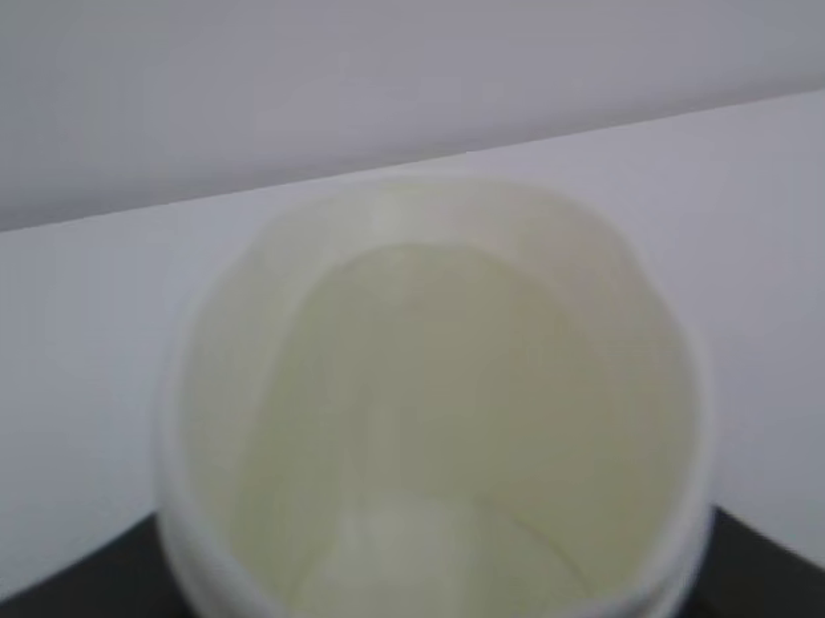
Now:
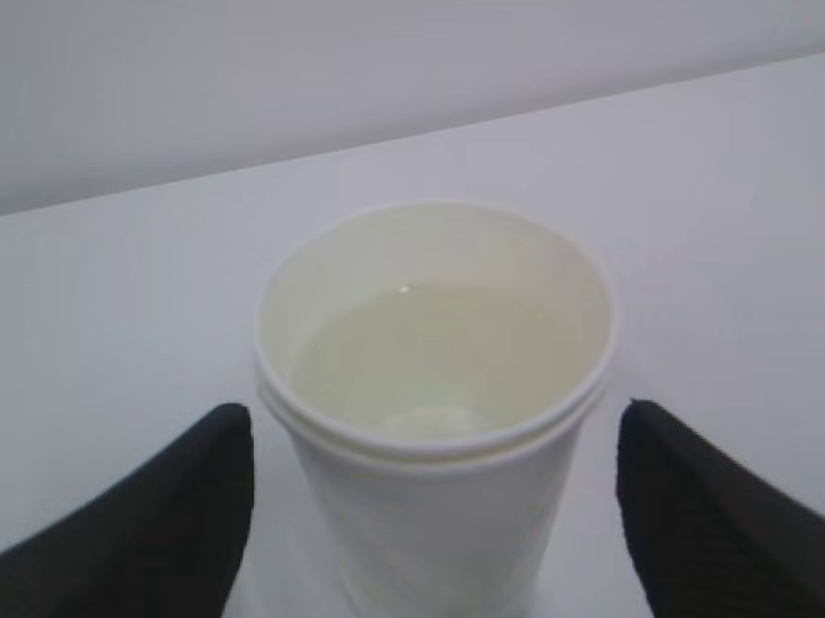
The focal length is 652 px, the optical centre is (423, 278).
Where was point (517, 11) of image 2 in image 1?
[590, 18]
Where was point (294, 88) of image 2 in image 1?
[339, 97]
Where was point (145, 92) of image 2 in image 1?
[175, 97]
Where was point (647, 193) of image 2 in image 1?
[746, 228]
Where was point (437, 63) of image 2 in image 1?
[498, 73]
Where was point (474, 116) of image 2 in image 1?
[535, 134]
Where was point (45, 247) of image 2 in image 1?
[54, 267]
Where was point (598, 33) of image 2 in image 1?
[678, 46]
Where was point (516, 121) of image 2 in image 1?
[583, 141]
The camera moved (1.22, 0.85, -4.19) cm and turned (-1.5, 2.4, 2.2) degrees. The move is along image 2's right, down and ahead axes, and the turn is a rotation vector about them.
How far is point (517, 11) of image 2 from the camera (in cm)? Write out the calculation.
In image 1: (590, 18)
Lens distortion: small
Corrected for the turn = (590, 18) rotated by (1.5, -2.4, -2.2) degrees = (552, -5)
Disparity in x = 552 - 517 = 35 px
Pixels from centre = 552 - 423 = 129 px
Depth = (focal length * move right - pixels from centre * move ahead) / disparity = (652 * 1.22 - 129 * (-4.19)) / 35 = (795.44 - (-540.51)) / 35 = 1335.95 / 35 = 38.2 cm
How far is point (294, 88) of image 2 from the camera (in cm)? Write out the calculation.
In image 1: (339, 97)
Lens distortion: small
Corrected for the turn = (339, 97) rotated by (1.5, -2.4, -2.2) degrees = (303, 81)
Disparity in x = 303 - 294 = 9 px, too small to triangulate
Depth by eye ~ 36.3 cm
